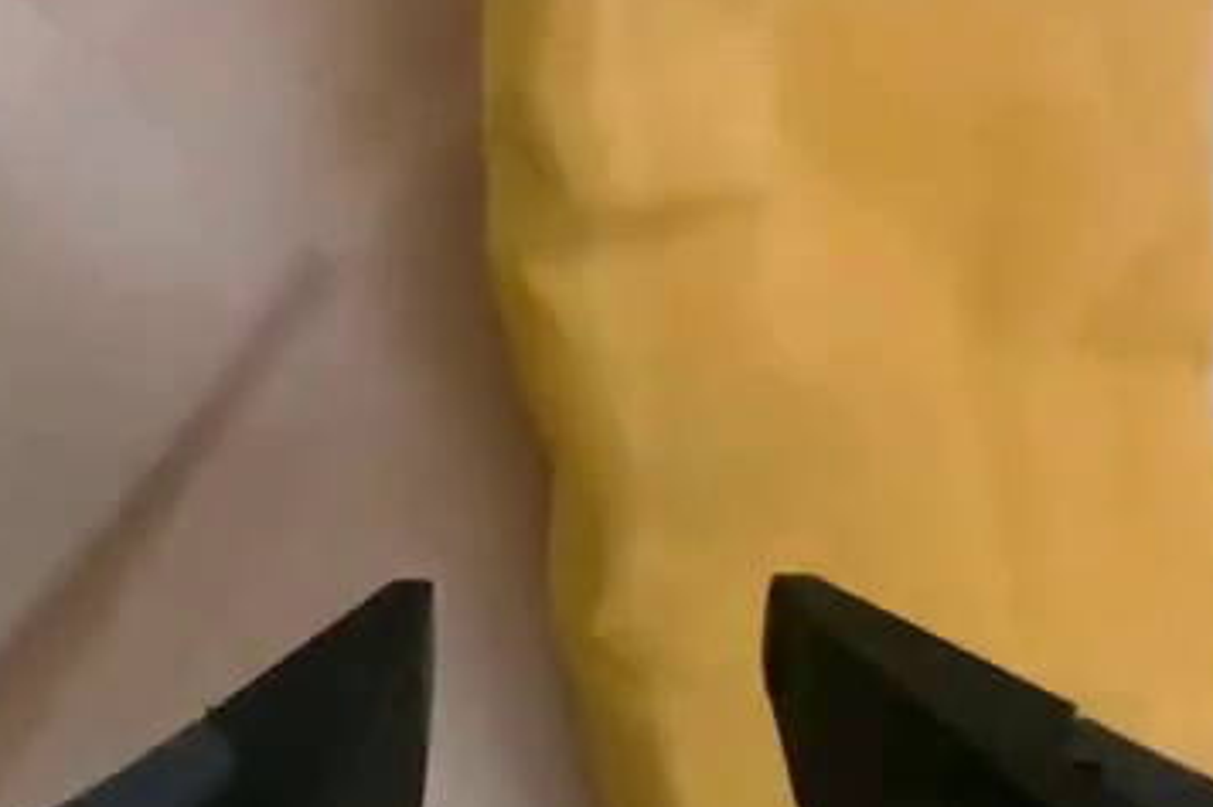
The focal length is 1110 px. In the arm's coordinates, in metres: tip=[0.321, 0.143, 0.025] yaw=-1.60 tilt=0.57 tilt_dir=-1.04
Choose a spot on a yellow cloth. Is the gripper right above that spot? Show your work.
Yellow cloth: pixel (853, 22)
Going straight down, the gripper lands at: (496, 592)
Offset right in the image ≈ 0.047 m
Offset up in the image ≈ 0.071 m
Image right, in the arm's axes = (cos(yaw), sin(yaw)) = (cos(-1.60), sin(-1.60)) = (-0.029, -1.000)
Image up, in the arm's axes = (-sin(yaw), cos(yaw)) = (1.000, -0.029)
Move = offset right × image right + offset up × image up = 0.047 × (-0.029, -1.000) + 0.071 × (1.000, -0.029) = (0.070, -0.049) m
Goal = tip + move = (0.321, 0.143) + (0.070, -0.049) = (0.391, 0.094) m
Length of the move = √(0.070² + (-0.049)²) = 0.085 m
Lined up (within 0.02 m)? 0.085 ≥ 0.02, so no
